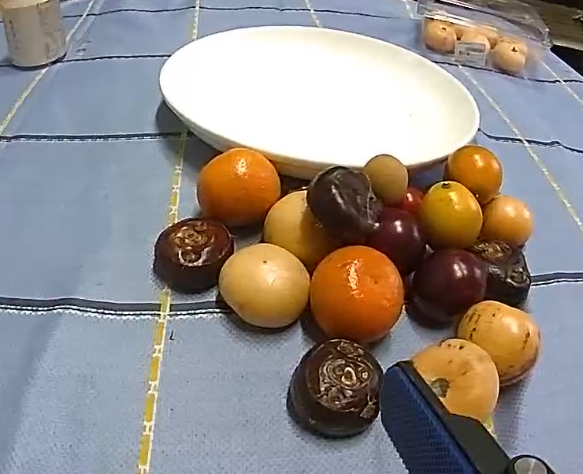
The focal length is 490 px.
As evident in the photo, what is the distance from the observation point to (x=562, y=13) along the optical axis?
53.09 inches

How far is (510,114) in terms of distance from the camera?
45.5 cm

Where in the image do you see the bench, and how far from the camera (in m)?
(26, 245), 0.258 m

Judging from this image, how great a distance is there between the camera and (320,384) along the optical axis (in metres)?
0.195

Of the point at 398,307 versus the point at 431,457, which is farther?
the point at 398,307

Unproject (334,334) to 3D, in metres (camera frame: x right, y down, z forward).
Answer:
(0.021, 0.044, 0.222)

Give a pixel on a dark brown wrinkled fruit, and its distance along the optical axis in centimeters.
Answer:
(336, 388), 19.5 centimeters

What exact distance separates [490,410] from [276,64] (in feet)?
1.213

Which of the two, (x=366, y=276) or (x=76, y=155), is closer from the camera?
(x=366, y=276)

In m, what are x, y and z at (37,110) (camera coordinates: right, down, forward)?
(-0.221, -0.114, 0.375)

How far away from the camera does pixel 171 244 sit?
9.67 inches

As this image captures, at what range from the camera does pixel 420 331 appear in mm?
248

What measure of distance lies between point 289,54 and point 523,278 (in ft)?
1.038

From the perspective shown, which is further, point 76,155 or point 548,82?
point 548,82

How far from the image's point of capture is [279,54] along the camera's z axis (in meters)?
0.457

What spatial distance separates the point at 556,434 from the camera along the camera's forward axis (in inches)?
8.14

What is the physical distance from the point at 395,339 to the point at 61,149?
0.892ft

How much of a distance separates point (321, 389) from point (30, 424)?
5.06 inches

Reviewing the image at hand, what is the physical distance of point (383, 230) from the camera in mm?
250
